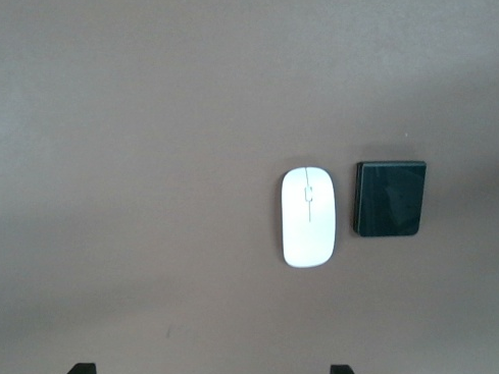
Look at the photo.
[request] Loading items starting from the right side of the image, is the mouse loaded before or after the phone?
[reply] After.
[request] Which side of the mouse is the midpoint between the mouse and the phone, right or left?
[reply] Right.
